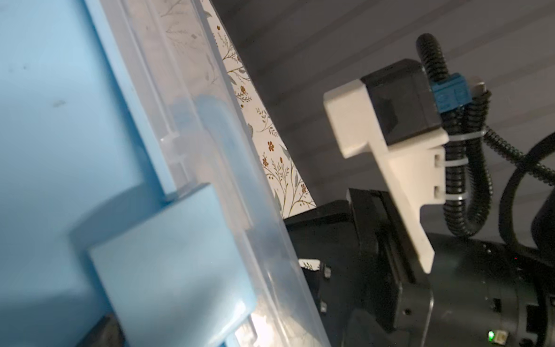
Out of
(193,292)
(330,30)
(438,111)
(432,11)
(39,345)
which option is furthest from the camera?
(330,30)

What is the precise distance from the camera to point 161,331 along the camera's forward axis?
8.9 cm

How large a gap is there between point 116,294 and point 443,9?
506 millimetres

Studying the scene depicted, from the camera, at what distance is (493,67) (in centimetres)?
45.7

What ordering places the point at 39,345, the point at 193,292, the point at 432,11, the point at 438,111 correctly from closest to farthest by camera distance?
the point at 39,345
the point at 193,292
the point at 438,111
the point at 432,11

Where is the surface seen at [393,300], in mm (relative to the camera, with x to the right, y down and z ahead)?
(50, 52, 155)

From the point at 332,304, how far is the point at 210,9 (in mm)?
437

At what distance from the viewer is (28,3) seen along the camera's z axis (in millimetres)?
83

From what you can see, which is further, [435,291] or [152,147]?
[435,291]

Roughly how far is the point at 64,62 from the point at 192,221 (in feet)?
0.202

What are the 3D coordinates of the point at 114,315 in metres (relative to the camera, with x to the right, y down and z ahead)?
(-0.046, 0.037, 0.086)

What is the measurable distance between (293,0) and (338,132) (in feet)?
1.384

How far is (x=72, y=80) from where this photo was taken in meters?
0.090

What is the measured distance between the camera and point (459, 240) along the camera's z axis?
0.193 meters

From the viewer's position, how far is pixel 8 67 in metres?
0.079

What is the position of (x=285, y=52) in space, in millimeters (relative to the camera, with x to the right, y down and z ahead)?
(11, -198, 544)

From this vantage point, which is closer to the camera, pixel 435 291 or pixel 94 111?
pixel 94 111

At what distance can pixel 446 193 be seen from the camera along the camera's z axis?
0.583ft

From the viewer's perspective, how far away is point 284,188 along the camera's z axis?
1.635ft

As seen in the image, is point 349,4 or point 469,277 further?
point 349,4

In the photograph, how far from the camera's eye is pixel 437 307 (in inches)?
6.88

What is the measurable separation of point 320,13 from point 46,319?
0.516 metres

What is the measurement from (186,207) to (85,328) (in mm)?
40
